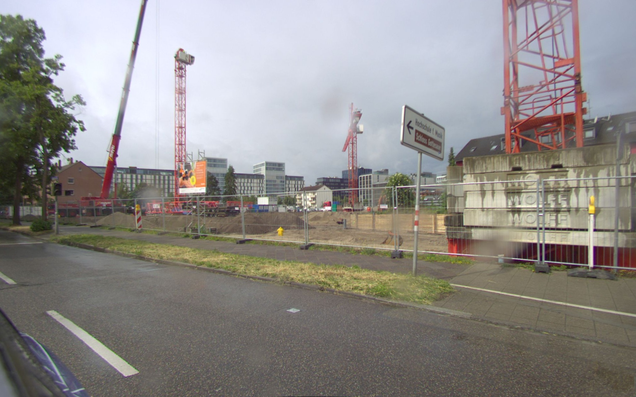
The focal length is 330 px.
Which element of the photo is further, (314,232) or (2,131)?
(314,232)

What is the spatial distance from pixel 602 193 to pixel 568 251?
2.81 metres

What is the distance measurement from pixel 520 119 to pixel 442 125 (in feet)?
18.7

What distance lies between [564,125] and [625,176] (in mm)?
3729

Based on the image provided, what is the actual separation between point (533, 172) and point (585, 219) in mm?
1626

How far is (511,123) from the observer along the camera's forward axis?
10.9 metres

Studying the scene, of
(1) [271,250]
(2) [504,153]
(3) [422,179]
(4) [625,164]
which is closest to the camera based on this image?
(3) [422,179]

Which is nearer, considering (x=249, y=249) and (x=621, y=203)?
(x=621, y=203)

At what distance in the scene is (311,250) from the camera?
442 inches

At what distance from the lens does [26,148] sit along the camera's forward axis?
21.6m

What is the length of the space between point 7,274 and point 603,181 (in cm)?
1452

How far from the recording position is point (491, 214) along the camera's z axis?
382 inches

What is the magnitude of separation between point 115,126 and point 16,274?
74.5 m

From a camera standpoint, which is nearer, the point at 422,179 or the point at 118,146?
the point at 422,179

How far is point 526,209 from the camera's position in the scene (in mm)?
9121

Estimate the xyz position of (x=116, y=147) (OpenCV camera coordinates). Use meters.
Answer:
(-42.28, -10.55, 71.11)

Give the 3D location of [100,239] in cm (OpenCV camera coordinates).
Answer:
(-1017, 196, 1580)

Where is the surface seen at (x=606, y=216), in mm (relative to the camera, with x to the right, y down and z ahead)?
(7189, 455, 8096)

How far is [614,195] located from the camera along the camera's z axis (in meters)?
7.99

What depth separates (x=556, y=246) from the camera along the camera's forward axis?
10604mm

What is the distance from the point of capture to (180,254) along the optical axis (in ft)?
35.5

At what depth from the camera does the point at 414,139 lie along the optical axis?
6.13 metres

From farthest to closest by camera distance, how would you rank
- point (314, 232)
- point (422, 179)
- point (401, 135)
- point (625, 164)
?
1. point (314, 232)
2. point (625, 164)
3. point (422, 179)
4. point (401, 135)
